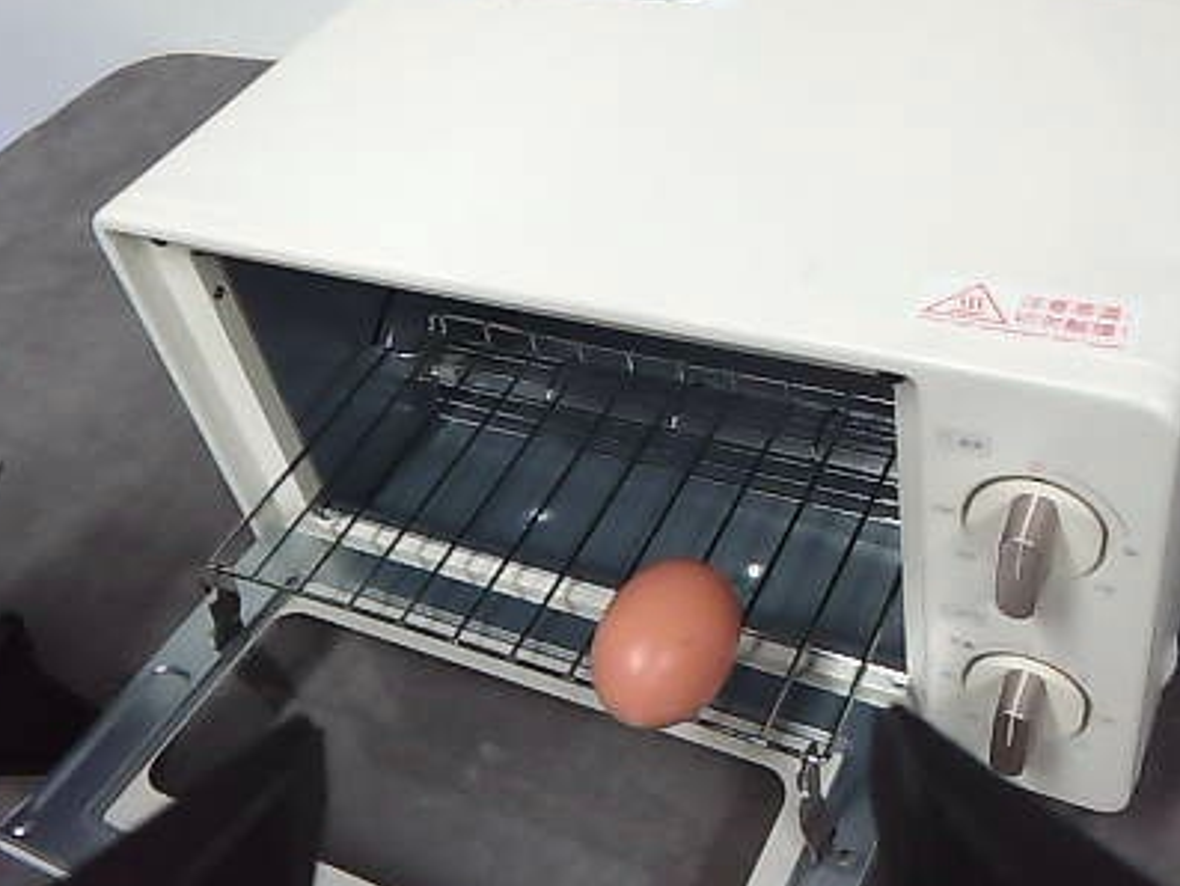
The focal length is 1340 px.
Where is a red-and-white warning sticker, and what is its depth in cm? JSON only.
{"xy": [991, 304], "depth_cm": 34.6}
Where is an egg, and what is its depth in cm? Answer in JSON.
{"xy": [673, 622], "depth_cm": 43.2}
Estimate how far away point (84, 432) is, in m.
0.72
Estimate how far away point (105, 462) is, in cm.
69.4
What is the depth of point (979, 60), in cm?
43.6
